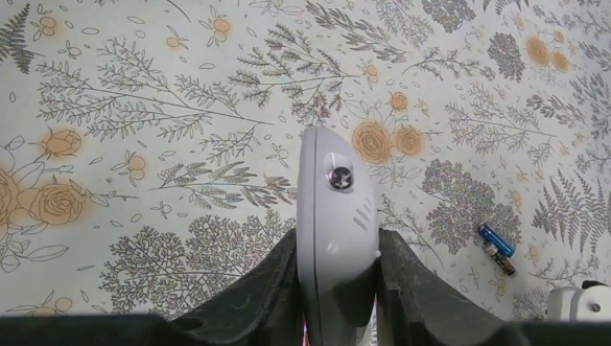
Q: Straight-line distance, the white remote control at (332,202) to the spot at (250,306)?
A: 3.4 cm
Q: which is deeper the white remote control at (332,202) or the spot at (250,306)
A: The white remote control at (332,202)
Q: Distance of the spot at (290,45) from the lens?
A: 39.0 cm
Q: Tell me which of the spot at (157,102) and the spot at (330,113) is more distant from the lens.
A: The spot at (330,113)
